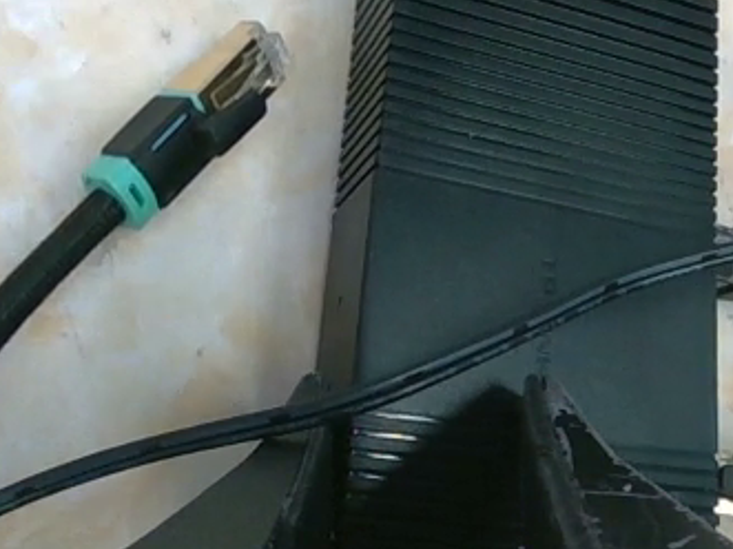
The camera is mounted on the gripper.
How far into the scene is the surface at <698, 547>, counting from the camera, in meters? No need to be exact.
0.08 m
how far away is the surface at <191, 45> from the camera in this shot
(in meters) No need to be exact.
0.18 m
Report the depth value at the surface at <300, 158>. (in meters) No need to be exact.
0.18 m
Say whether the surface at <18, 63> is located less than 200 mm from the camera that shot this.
Yes
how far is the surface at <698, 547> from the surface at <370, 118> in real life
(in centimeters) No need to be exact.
9 cm
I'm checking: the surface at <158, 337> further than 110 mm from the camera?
Yes
